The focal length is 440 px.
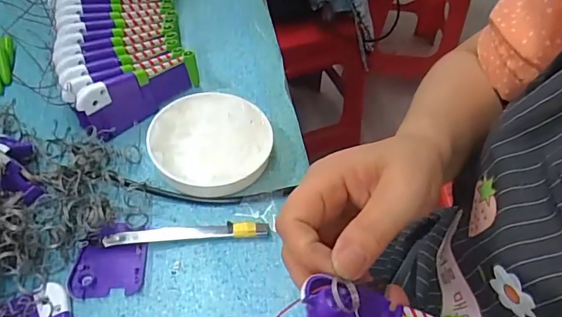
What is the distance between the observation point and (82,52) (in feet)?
1.339

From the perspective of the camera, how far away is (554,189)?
0.251 meters

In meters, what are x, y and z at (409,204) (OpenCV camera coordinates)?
(0.068, 0.024, 0.235)

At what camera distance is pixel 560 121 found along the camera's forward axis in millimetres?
267

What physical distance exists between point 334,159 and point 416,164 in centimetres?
4.6

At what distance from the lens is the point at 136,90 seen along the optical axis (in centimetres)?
40.7

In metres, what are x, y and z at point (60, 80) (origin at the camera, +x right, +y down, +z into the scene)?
(-0.192, -0.068, 0.386)

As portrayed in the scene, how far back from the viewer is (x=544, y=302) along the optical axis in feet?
0.798

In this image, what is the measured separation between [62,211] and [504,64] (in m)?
0.362

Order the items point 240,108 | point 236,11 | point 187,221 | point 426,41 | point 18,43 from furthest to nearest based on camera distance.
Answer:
point 426,41 > point 236,11 > point 18,43 > point 240,108 > point 187,221

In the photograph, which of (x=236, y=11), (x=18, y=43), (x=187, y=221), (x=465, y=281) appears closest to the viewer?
(x=465, y=281)

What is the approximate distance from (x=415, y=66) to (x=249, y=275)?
124.4 cm

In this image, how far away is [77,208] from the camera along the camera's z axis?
34.6cm

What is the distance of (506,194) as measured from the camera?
0.923 feet

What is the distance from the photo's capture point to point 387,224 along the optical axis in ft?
0.756

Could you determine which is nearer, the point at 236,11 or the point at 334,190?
the point at 334,190

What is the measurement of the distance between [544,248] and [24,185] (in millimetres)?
349

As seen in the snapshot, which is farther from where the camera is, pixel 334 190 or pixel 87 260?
pixel 87 260

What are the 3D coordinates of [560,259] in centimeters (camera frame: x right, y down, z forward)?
(14.9, 5.4, 23.8)

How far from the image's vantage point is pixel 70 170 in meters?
0.350

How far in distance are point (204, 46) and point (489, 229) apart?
0.351 meters

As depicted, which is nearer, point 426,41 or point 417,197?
point 417,197

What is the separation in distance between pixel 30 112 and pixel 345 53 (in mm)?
718
